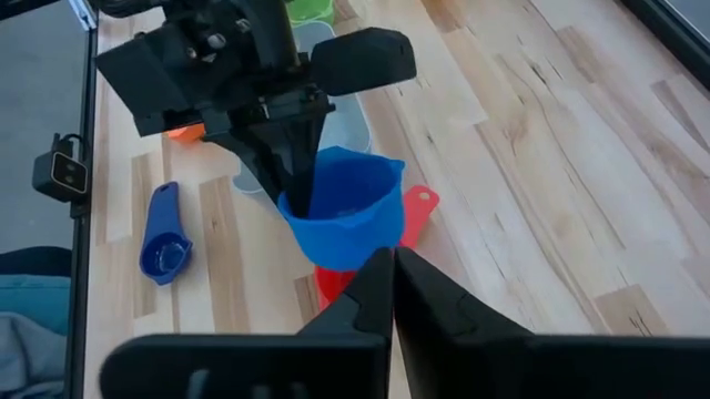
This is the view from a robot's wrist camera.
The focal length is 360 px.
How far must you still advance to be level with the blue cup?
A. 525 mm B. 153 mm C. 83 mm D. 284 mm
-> B
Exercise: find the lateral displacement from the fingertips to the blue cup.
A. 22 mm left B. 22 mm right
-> A
